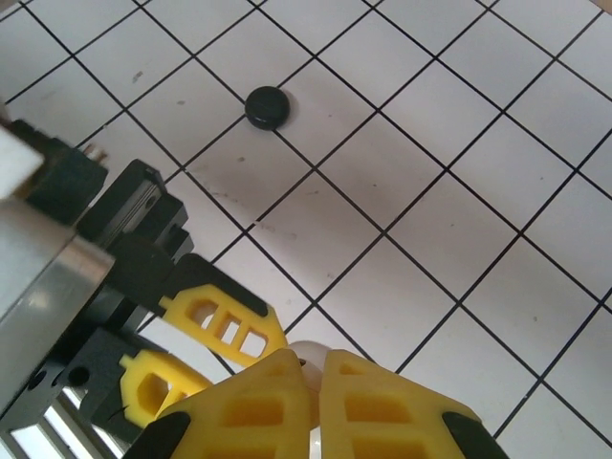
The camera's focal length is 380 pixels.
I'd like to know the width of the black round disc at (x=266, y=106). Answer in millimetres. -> 48 mm
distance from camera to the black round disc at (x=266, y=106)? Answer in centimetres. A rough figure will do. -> 40 cm
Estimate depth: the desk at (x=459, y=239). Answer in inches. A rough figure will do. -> 15 in
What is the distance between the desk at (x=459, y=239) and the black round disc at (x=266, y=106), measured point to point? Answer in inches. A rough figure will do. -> 10 in
